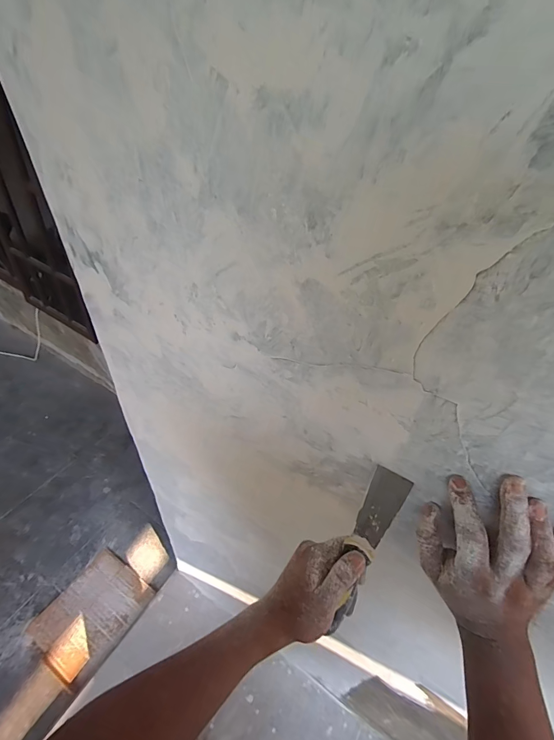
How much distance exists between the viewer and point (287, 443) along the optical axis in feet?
1.385

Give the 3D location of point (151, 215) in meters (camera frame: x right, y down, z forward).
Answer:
(-0.123, -0.151, 0.331)

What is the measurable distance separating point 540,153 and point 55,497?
1.900 metres

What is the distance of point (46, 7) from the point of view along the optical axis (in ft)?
0.864

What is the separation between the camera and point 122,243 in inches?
15.00

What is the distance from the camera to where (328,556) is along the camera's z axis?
35.8cm

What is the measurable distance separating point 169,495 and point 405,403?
0.748 m

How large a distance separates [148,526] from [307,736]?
2.966ft

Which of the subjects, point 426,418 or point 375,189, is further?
point 426,418

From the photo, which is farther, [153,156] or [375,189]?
[153,156]

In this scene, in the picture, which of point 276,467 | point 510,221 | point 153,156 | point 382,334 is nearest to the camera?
point 510,221

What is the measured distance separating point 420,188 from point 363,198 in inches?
1.36

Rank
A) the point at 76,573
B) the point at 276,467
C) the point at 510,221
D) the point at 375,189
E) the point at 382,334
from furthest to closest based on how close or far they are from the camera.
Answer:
the point at 76,573
the point at 276,467
the point at 382,334
the point at 375,189
the point at 510,221

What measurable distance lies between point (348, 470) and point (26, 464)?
184.2cm

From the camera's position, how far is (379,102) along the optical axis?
0.605 feet

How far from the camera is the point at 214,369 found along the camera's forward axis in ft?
1.354

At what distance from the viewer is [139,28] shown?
0.762 feet

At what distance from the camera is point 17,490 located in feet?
5.107

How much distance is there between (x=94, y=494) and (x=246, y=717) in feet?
3.357

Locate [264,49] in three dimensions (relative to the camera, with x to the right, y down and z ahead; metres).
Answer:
(-0.007, -0.189, 0.199)

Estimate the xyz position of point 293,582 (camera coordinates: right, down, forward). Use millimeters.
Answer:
(17, 220, 352)

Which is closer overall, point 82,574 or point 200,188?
point 200,188

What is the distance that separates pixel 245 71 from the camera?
0.697 ft
